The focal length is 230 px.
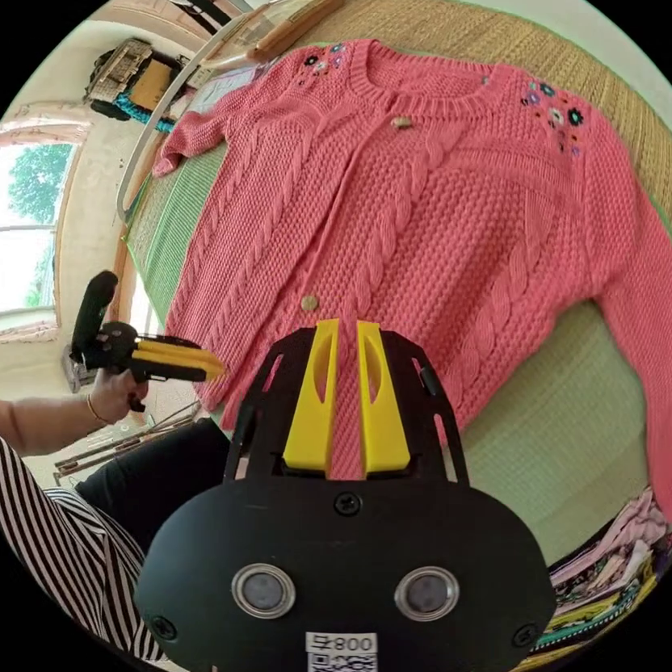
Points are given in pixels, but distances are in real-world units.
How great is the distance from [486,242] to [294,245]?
0.612 feet

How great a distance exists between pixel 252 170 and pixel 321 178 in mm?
137

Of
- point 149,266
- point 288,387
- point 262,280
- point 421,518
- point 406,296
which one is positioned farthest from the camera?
point 149,266

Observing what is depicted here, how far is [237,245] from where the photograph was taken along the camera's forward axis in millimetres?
273

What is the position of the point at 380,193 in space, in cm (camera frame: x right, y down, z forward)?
(3.7, -12.3, 17.0)

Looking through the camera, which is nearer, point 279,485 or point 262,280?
point 279,485

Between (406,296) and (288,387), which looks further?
(406,296)

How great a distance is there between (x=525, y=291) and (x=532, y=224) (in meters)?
0.06

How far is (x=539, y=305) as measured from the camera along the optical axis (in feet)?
0.39

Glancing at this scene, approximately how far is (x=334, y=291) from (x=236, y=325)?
14.9 centimetres

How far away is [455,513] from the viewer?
0.134 feet

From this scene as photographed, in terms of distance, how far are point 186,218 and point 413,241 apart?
427 millimetres

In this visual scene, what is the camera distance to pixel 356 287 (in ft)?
0.67

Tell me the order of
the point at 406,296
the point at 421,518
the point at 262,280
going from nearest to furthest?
the point at 421,518
the point at 406,296
the point at 262,280

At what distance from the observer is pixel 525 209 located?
12.6 centimetres

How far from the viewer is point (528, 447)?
15.8 centimetres

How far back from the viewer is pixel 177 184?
36.6cm

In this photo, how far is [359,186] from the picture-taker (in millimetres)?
176

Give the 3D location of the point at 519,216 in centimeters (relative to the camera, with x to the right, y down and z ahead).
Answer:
(14.6, -9.5, 12.8)

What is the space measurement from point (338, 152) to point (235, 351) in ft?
0.86

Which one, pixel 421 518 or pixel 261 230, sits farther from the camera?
pixel 261 230

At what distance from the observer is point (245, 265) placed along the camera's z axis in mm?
269

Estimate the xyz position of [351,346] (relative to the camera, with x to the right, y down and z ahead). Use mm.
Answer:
(14, 9, 207)
